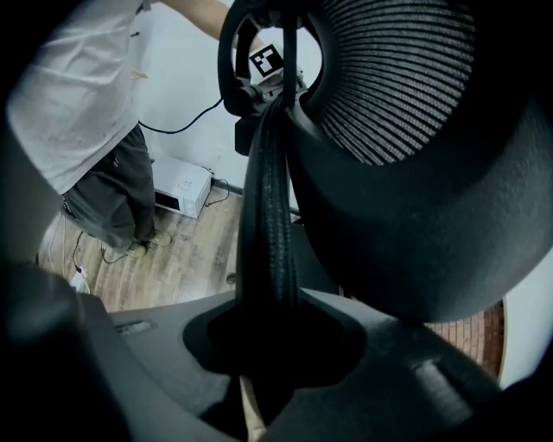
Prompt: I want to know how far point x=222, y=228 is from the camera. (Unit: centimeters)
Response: 106.3

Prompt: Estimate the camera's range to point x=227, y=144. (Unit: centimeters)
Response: 83.2

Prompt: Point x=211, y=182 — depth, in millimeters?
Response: 1143

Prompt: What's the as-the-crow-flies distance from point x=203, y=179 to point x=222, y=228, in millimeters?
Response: 428

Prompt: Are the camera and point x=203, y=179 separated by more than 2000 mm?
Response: No.

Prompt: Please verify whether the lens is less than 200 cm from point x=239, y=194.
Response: Yes.

